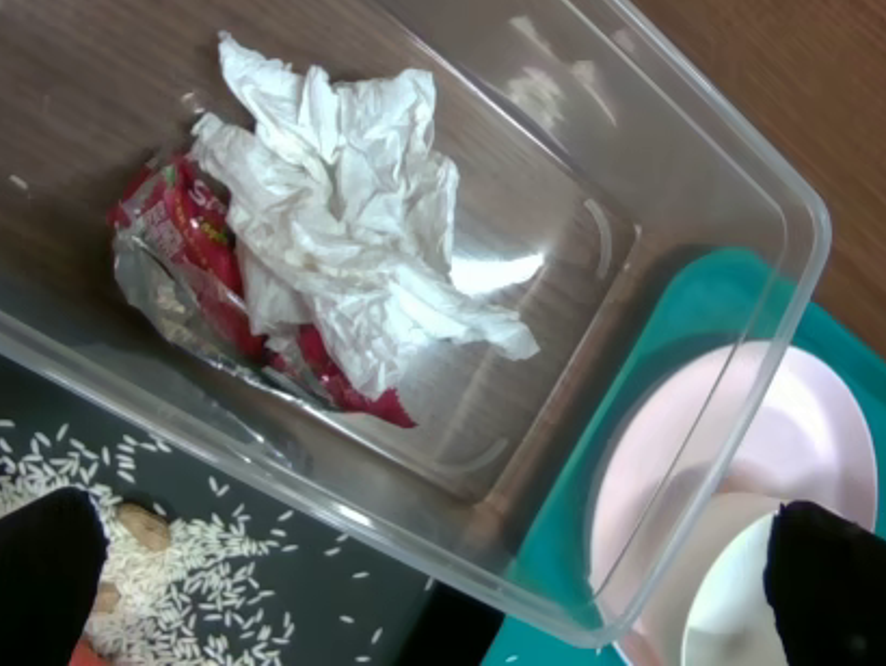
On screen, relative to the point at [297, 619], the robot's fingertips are higher.
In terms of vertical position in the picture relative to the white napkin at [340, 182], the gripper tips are further down.
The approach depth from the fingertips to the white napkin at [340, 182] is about 18.5 centimeters.
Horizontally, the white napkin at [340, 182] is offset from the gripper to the left.
